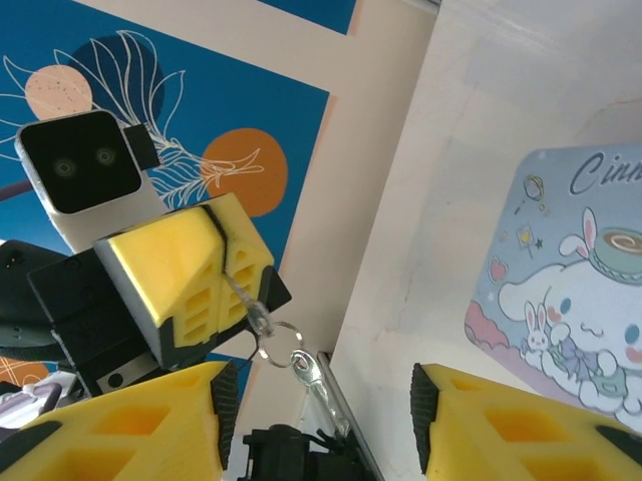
**Question:** How much extra distance from the camera does pixel (282, 458) have compared with the key at pixel (247, 301) in meters?
**Answer:** 0.292

**Question:** Straight-line distance, pixel (70, 390) to pixel (384, 197) in meters?
**Answer:** 0.524

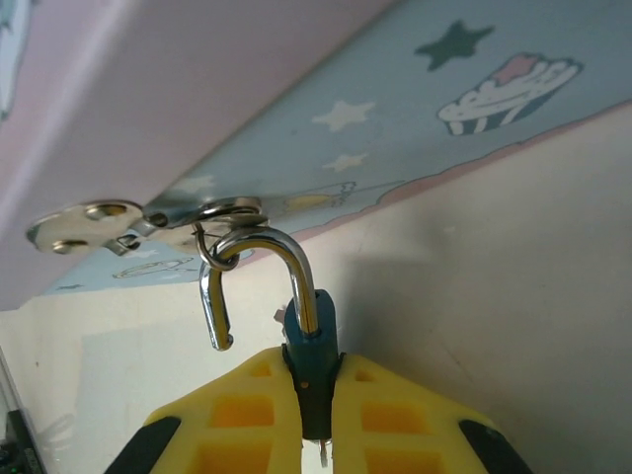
**Question:** Straight-line distance, pixel (389, 389) to the padlock at pixel (310, 334) in meters?
**Answer:** 0.019

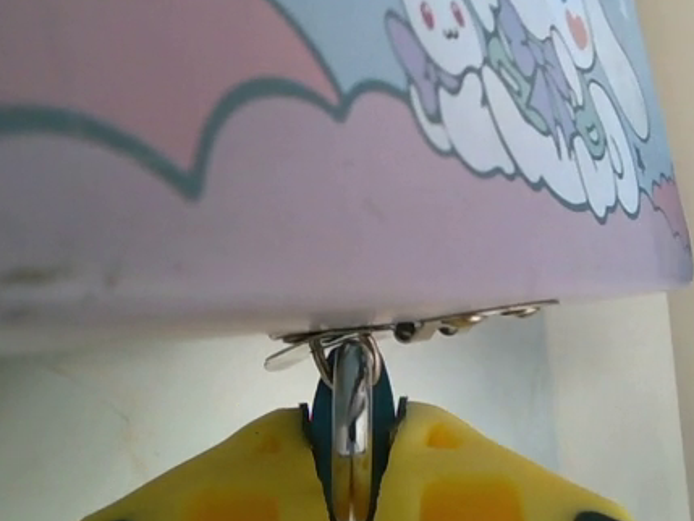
**Question:** Straight-line distance, pixel (364, 395) to the padlock at pixel (355, 448) in meters?
**Answer:** 0.006

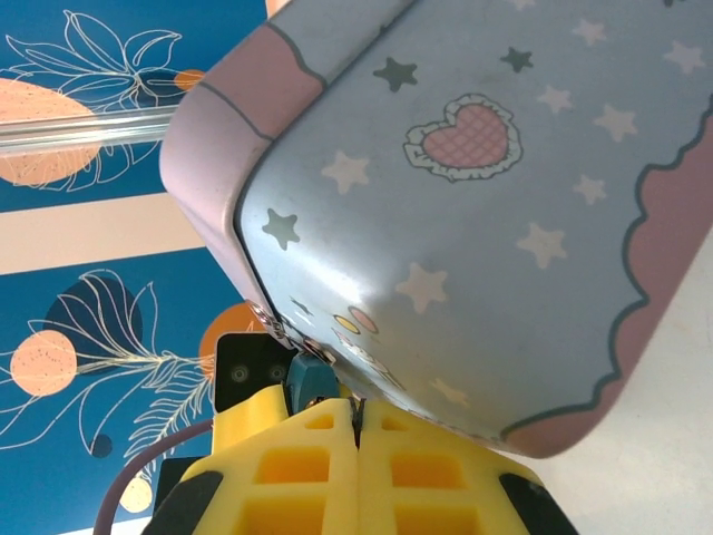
**Question:** Straight-line distance, the padlock at pixel (312, 379) to pixel (322, 470) in meters?
**Answer:** 0.046

